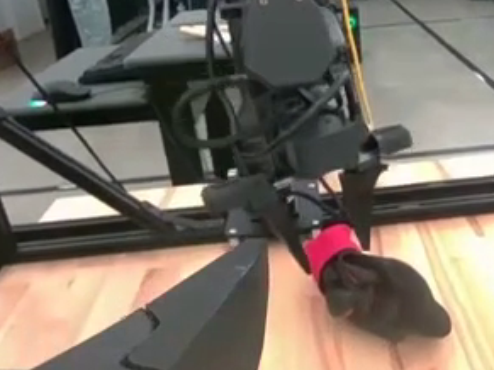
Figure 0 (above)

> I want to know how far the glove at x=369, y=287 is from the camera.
about 53.8 centimeters
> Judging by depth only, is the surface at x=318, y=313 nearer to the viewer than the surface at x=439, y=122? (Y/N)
Y
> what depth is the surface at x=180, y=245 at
about 75.6 centimeters
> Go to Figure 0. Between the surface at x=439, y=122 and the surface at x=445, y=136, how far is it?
about 22.6 centimeters
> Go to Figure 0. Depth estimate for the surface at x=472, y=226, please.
about 68.3 centimeters
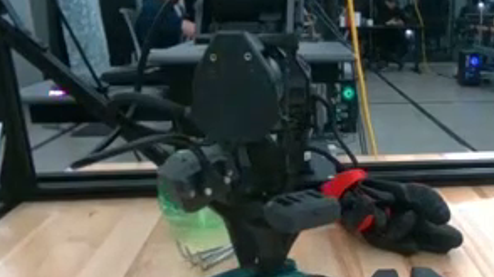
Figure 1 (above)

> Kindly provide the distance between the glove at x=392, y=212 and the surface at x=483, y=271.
about 11.3 centimeters
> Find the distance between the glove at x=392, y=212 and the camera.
about 55.7 centimeters
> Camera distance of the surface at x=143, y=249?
about 60.8 centimeters
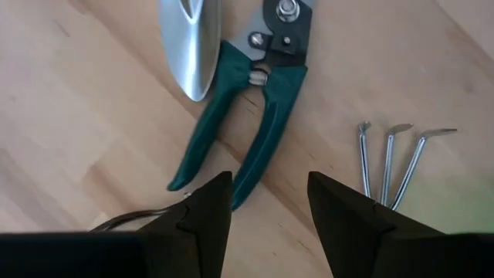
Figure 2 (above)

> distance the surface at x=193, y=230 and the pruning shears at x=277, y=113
about 9.0 centimeters
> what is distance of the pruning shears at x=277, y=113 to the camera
about 13.7 centimeters
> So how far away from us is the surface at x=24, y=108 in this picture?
about 16.9 centimeters
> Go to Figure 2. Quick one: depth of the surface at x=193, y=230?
about 6.0 centimeters
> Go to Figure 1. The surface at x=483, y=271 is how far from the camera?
about 49.1 centimeters
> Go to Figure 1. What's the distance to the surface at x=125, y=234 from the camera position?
about 65.5 centimeters
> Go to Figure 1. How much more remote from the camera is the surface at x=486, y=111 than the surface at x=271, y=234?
about 494.7 centimeters
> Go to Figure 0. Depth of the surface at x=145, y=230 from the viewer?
about 77.5 centimeters
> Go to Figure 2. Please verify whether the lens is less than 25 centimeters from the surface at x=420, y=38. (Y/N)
Y
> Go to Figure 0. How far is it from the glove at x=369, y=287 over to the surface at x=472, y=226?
about 23.0 centimeters
